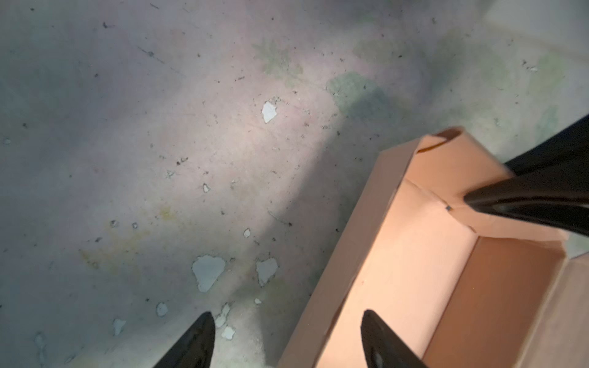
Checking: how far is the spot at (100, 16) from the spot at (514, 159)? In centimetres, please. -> That's roughly 23.0 centimetres.
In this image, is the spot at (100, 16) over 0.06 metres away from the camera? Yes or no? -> yes
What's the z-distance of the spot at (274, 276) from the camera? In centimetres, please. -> Approximately 13.3 centimetres.
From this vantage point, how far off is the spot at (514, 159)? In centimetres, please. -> Approximately 9.9 centimetres.
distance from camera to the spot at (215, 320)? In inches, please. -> 5.0 inches.
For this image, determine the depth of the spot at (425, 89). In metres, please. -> About 0.156 metres.
